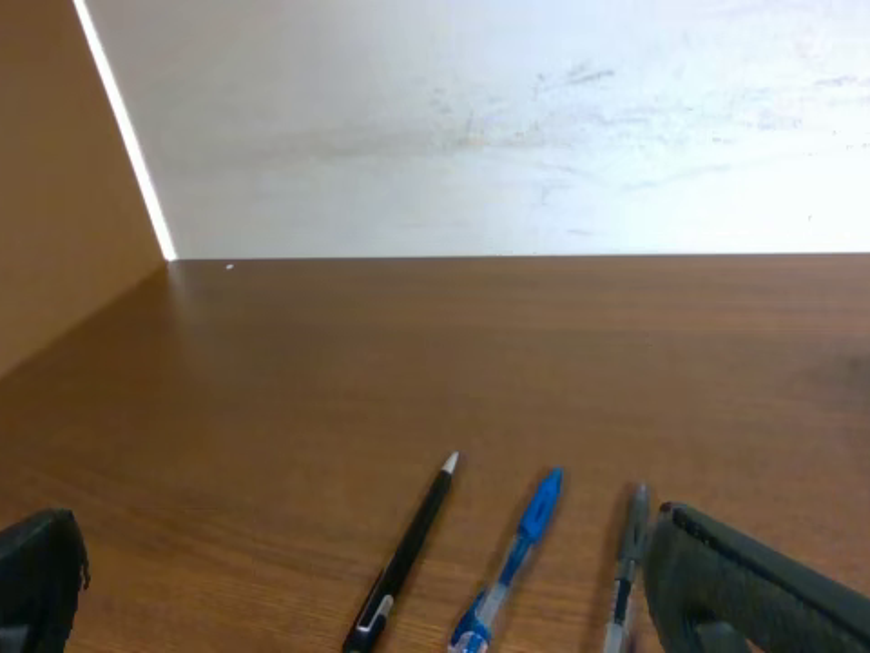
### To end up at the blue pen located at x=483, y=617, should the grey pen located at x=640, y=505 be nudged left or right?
left

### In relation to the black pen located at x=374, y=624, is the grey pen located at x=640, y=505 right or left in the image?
right

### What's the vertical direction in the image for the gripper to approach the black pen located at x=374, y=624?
down

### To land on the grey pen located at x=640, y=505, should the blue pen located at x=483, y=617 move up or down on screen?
up

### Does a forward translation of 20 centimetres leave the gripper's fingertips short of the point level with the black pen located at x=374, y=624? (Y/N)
N

